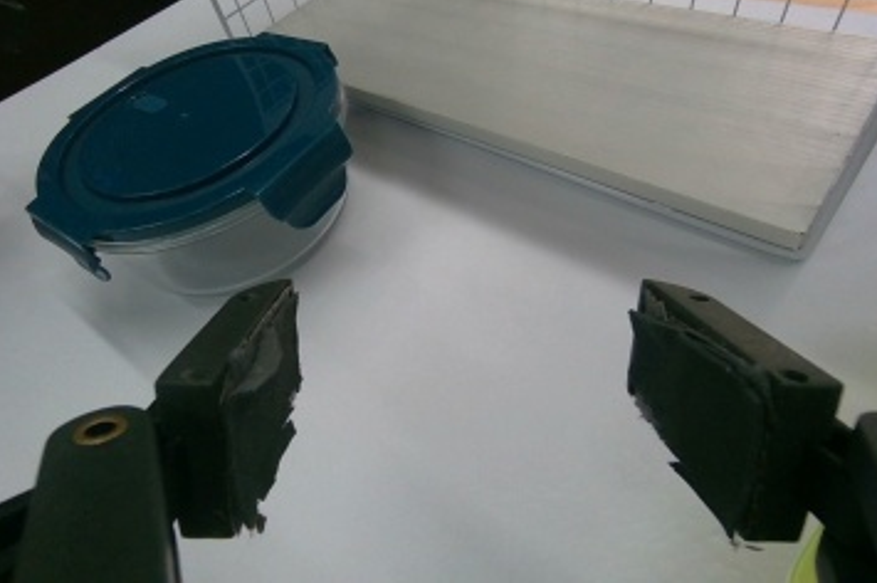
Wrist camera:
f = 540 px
Q1. From where this photo was taken, how far away is the container at <193, 139>? Round it.
A1. approx. 0.24 m

Q2. Can you tell whether the container at <193, 139> is broader than 0.099 m? (Y/N)
A2. Y

